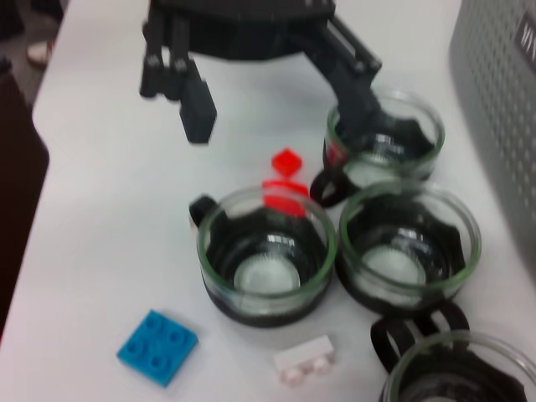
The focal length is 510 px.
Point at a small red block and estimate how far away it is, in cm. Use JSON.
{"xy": [286, 162], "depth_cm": 36.3}
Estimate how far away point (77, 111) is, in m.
0.411
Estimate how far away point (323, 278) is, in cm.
26.7
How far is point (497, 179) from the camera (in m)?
0.343
